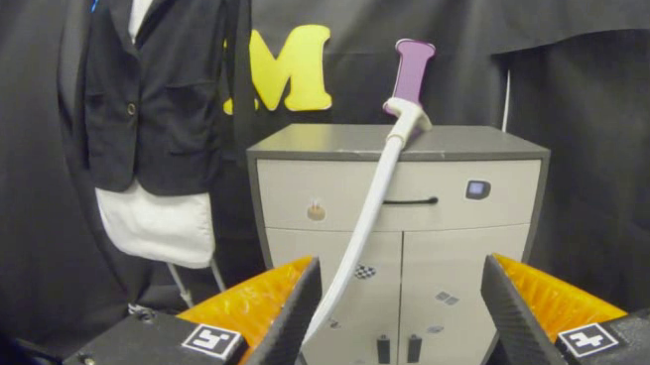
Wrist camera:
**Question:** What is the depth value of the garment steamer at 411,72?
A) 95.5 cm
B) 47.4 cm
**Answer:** A

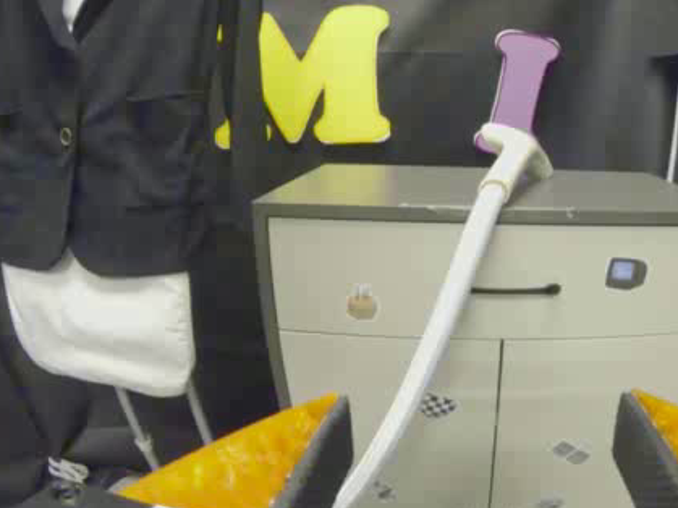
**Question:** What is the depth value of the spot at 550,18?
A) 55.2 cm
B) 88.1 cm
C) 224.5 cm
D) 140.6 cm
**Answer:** B

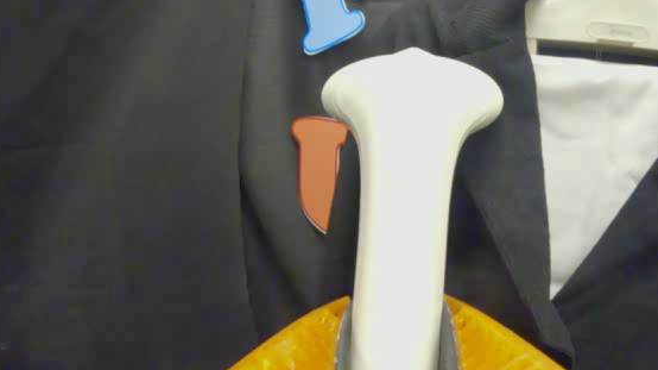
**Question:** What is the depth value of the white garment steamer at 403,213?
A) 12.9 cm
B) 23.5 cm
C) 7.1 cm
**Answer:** A

